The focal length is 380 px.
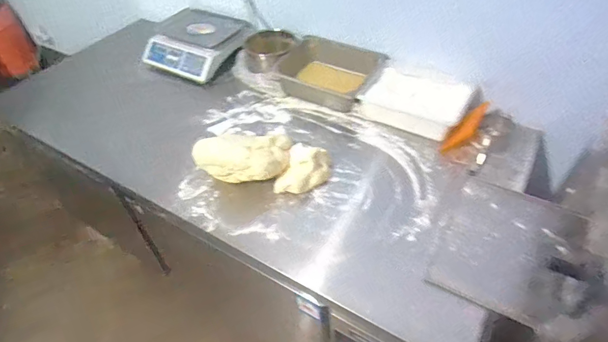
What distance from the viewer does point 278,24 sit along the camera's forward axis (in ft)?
4.929

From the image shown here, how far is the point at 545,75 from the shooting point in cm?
96.4

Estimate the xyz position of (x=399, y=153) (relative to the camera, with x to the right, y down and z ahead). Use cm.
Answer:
(27.9, -5.2, 111.6)

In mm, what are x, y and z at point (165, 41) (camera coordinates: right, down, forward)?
(-543, -510, 1499)

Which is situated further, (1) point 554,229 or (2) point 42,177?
(2) point 42,177

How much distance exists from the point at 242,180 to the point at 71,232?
137.0 cm

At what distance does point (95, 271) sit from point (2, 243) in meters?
0.589

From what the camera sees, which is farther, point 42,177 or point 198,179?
point 42,177

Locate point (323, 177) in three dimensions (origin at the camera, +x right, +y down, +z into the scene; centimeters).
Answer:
(5.3, 1.7, 104.3)

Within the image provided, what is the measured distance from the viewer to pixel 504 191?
3.263 feet

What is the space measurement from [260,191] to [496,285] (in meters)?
0.609

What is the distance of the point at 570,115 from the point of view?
3.213 ft

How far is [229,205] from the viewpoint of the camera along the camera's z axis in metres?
1.046

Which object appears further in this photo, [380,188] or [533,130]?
[533,130]

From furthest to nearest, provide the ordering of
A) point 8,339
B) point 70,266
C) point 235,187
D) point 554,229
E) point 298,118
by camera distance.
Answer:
point 70,266 > point 8,339 > point 298,118 > point 235,187 > point 554,229

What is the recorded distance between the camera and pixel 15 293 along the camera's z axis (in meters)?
1.717

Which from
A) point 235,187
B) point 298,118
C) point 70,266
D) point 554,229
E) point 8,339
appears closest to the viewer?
point 554,229

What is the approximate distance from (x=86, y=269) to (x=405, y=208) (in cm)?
158.6

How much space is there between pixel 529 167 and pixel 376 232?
0.523 metres

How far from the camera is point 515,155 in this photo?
1076 mm

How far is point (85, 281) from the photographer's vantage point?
5.846 ft

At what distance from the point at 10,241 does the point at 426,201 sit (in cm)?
207.8

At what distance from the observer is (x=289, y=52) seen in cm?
148.1
